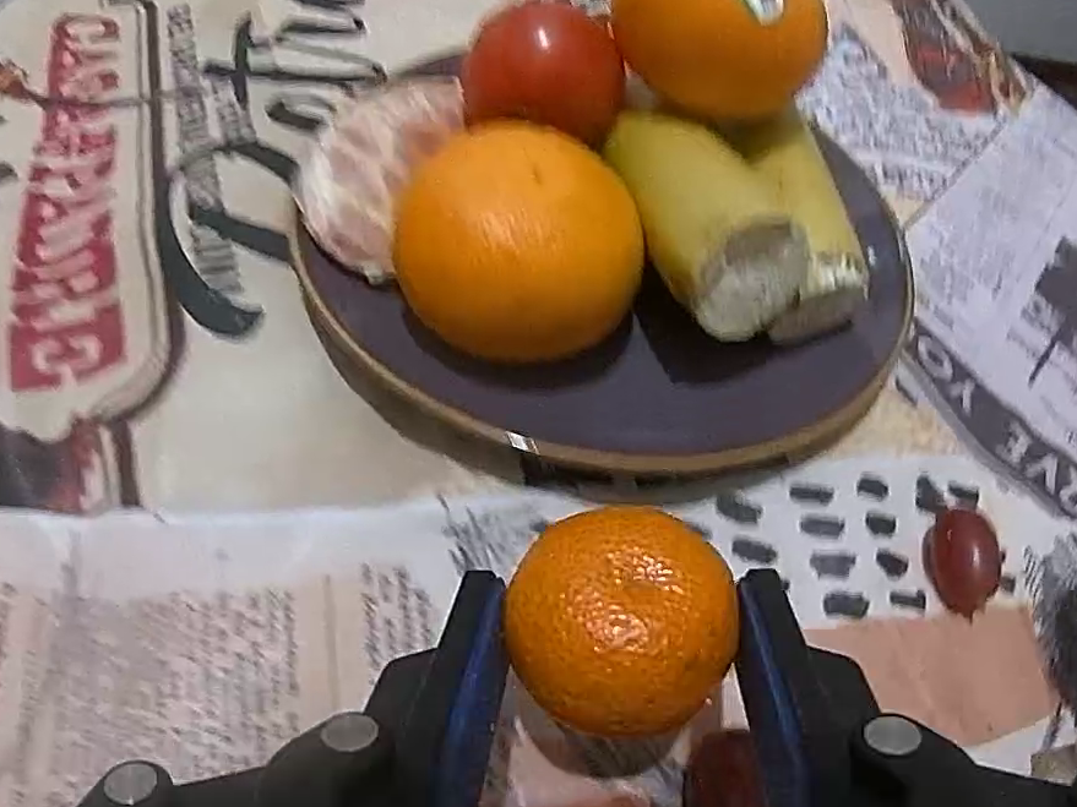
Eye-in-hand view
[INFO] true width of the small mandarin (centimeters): 3
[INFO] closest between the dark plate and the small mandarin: small mandarin
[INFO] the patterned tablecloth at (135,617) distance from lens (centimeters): 14
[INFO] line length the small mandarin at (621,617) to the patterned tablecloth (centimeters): 12
